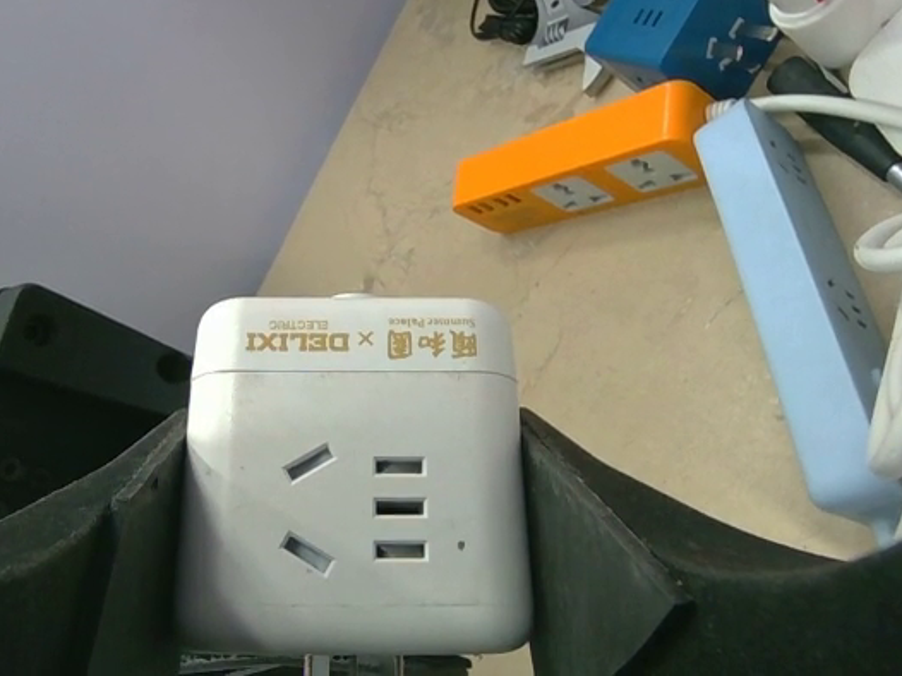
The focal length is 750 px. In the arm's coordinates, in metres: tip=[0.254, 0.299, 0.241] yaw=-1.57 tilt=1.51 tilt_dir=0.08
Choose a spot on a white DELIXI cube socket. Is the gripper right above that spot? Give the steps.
White DELIXI cube socket: pixel (355, 555)
Where the gripper would land: (872, 588)
Offset right in the picture ~ 0.022 m (as if seen from straight overhead; perspective puts the point's pixel left of the landing spot)
Offset up in the picture ~ -0.038 m (as if seen from straight overhead; perspective puts the point's pixel above the landing spot)
Picture right, in the arm's axes = (cos(yaw), sin(yaw)) = (cos(-1.57), sin(-1.57)) = (0.001, -1.000)
Picture up, in the arm's axes = (-sin(yaw), cos(yaw)) = (1.000, 0.001)
Move = offset right * picture right + offset up * picture up = 0.022 * (0.001, -1.000) + (-0.038) * (1.000, 0.001) = (-0.038, -0.022) m
New position = tip + move = (0.254, 0.299) + (-0.038, -0.022) = (0.216, 0.277) m
Distance to move = sqrt((-0.038)**2 + (-0.022)**2) = 0.044 m
Lined up (within 0.02 m)? 0.044 >= 0.02, so no
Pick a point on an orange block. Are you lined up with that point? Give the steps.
Orange block: pixel (613, 156)
Where the gripper would land: (872, 588)
Offset right in the picture ~ -0.020 m
Offset up in the picture ~ 0.197 m
Picture right, in the arm's axes = (cos(yaw), sin(yaw)) = (cos(-1.57), sin(-1.57)) = (0.001, -1.000)
Picture up, in the arm's axes = (-sin(yaw), cos(yaw)) = (1.000, 0.001)
Move = offset right * picture right + offset up * picture up = -0.020 * (0.001, -1.000) + 0.197 * (1.000, 0.001) = (0.197, 0.020) m
New position = tip + move = (0.254, 0.299) + (0.197, 0.020) = (0.451, 0.319) m
Distance to move = sqrt(0.197**2 + 0.020**2) = 0.198 m
Lined up (within 0.02 m)? 0.198 >= 0.02, so no
